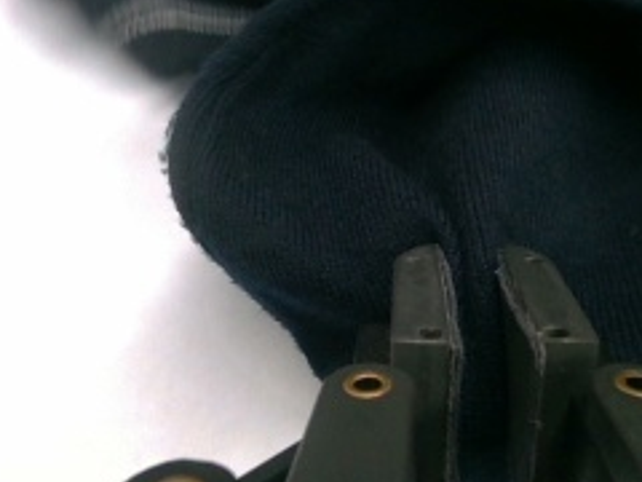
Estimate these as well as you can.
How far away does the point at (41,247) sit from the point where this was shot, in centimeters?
Approximately 15.9cm
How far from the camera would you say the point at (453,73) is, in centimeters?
Approximately 13.8cm
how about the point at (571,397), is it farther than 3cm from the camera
Yes
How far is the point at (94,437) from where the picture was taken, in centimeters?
Approximately 13.7cm
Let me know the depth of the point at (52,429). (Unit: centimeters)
Approximately 13.7cm
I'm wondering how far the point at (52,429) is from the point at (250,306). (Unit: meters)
Approximately 0.052m
